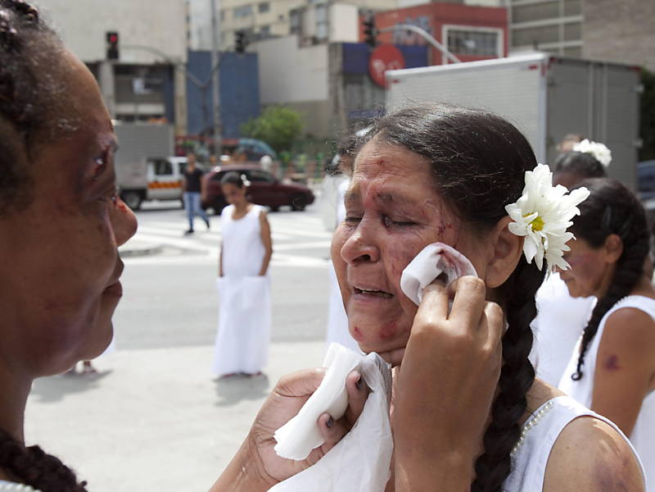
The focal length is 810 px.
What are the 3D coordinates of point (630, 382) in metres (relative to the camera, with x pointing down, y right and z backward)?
(0.46, 1.02, -2.74)

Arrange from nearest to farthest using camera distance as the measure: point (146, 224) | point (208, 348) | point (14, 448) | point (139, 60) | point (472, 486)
point (14, 448)
point (472, 486)
point (208, 348)
point (146, 224)
point (139, 60)

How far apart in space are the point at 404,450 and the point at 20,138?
31.8 inches

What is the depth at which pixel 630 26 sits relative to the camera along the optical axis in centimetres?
3916

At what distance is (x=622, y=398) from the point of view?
272cm

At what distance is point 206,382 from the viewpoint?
7153 mm

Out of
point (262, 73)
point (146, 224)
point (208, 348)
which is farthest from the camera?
point (262, 73)

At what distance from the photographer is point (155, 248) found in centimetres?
1667

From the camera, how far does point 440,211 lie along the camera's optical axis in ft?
5.72

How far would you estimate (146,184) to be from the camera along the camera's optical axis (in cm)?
2731

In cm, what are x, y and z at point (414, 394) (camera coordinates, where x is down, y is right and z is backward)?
(25, 15, -137)

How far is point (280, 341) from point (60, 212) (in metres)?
7.71

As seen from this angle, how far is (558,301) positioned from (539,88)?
9.01 meters

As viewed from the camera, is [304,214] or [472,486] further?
[304,214]

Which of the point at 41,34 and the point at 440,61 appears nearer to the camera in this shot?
the point at 41,34

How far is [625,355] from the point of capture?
278cm

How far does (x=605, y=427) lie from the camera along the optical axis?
5.55ft

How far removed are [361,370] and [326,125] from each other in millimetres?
50915

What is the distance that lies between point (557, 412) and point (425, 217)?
496mm

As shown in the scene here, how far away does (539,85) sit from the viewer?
1178cm

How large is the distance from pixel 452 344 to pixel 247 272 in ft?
21.1

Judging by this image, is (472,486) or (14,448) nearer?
(14,448)

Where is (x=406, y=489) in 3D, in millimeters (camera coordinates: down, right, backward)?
(418, 136, -1395)
